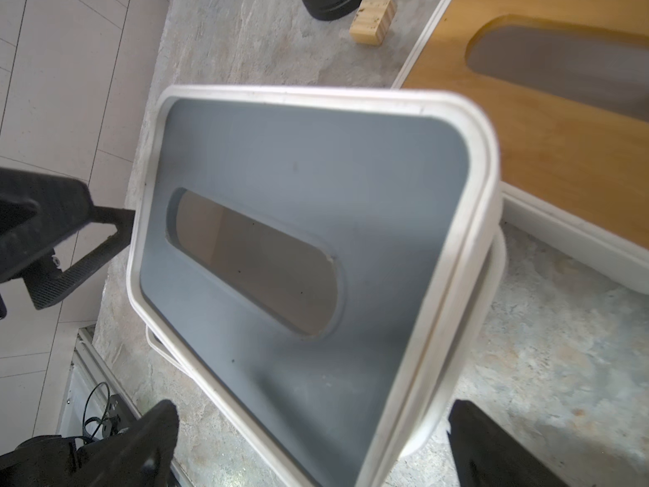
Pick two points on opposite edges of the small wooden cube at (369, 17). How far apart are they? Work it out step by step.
Physical size ~ 3.3 cm
Opposite edges: (356, 12), (389, 26)
Size in pixels = sqrt((389 - 356)**2 + (26 - 12)**2) = 36 px
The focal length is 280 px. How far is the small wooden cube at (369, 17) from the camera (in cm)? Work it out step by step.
Distance = focal length * physical size / size in pixels = 280 * 3.3 / 36 = 25.7 cm
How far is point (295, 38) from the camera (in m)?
0.325
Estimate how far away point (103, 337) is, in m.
0.541
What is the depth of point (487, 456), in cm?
7.3
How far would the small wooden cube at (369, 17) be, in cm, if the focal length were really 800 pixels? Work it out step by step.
Distance = focal length * physical size / size in pixels = 800 * 3.3 / 36 = 73.3 cm
